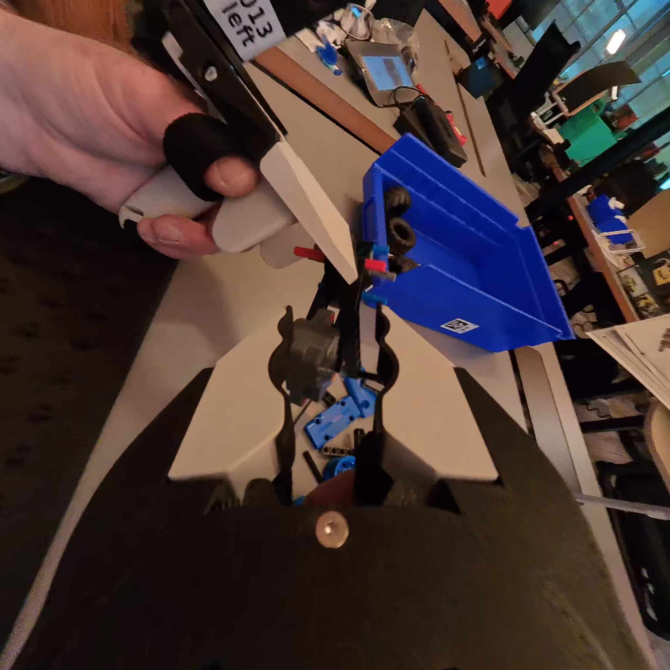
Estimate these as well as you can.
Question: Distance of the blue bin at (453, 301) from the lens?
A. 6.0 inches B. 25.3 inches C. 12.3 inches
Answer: C. 12.3 inches

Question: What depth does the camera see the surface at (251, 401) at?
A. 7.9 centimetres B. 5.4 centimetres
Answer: A. 7.9 centimetres

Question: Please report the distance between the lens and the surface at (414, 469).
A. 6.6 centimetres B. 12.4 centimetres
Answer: A. 6.6 centimetres

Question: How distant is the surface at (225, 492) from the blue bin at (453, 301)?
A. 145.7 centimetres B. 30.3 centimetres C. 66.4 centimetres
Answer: B. 30.3 centimetres

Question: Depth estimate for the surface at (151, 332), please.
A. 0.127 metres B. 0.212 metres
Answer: B. 0.212 metres

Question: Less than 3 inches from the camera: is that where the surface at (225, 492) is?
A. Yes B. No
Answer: A. Yes

